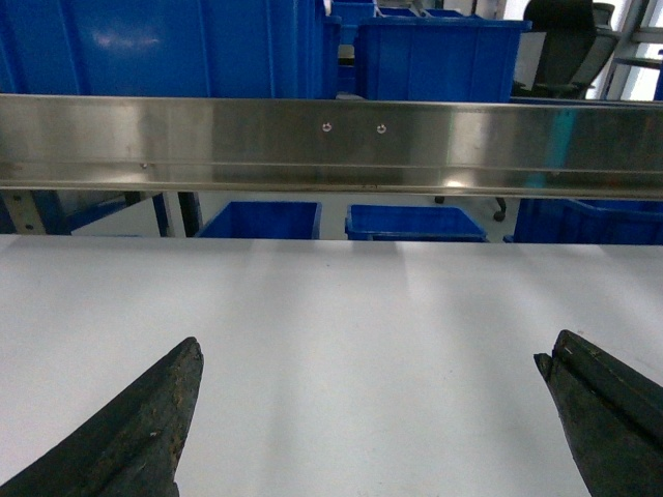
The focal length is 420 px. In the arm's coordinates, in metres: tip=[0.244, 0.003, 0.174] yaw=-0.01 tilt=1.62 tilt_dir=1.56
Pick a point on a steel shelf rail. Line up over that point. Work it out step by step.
Steel shelf rail: pixel (310, 140)
Where the gripper would land: below the picture
Offset right in the picture ≈ -0.042 m
Offset up in the picture ≈ 0.369 m
Picture right, in the arm's axes = (cos(yaw), sin(yaw)) = (cos(-0.01), sin(-0.01)) = (1.000, -0.010)
Picture up, in the arm's axes = (-sin(yaw), cos(yaw)) = (0.010, 1.000)
Move = offset right · picture right + offset up · picture up = -0.042 · (1.000, -0.010) + 0.369 · (0.010, 1.000) = (-0.038, 0.369) m
New position = tip + move = (0.244, 0.003) + (-0.038, 0.369) = (0.206, 0.372) m
Distance to move = √((-0.038)² + 0.369²) = 0.371 m
Already lined up (within 0.02 m)? 0.371 ≥ 0.02, so no
